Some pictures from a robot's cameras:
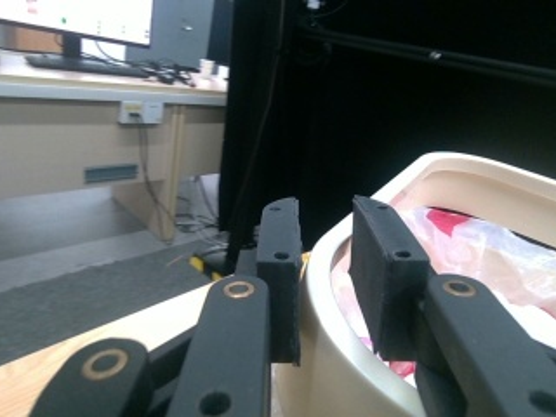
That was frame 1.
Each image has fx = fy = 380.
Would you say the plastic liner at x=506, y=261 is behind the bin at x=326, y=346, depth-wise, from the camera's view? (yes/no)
yes
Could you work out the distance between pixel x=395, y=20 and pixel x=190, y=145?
0.96m
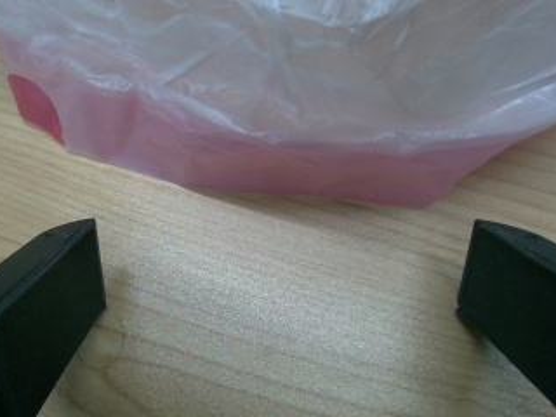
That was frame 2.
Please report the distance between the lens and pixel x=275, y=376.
0.09m
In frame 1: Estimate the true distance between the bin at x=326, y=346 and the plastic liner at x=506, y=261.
0.18m
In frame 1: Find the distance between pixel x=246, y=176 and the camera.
1.55m
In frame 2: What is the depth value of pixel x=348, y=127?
0.10m
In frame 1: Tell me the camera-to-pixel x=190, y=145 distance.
1.67m
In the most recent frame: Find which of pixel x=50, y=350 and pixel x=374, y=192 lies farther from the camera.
pixel x=374, y=192
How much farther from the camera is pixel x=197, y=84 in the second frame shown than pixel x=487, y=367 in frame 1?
0.04m
